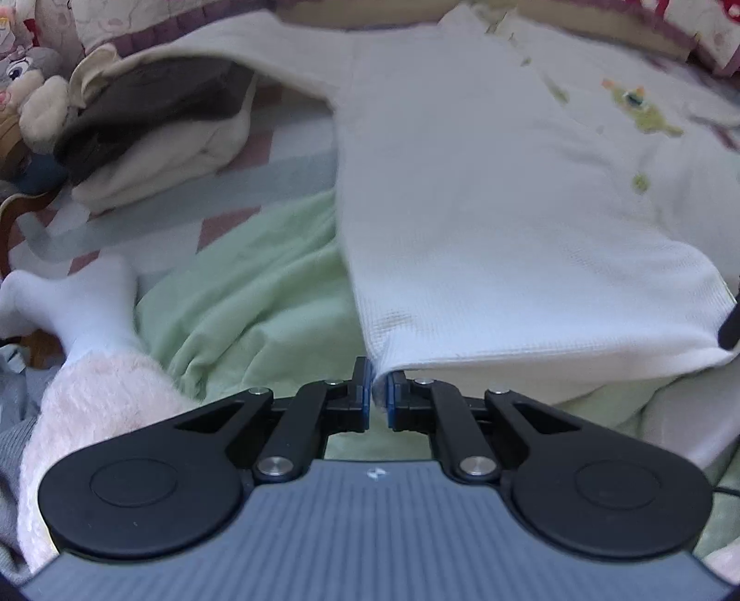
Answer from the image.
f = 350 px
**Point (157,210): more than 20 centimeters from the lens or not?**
yes

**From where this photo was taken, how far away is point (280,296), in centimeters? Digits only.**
26.5

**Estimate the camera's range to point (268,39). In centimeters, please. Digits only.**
31.4

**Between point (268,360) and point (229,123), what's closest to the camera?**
point (268,360)

